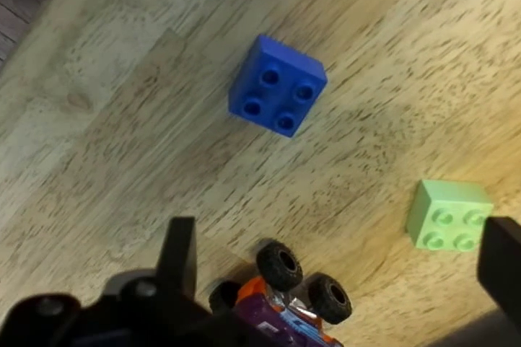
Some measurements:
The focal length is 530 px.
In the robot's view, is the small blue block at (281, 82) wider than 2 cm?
Yes
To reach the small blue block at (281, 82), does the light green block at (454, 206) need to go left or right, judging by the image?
Left
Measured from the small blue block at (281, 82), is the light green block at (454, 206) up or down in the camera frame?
Down
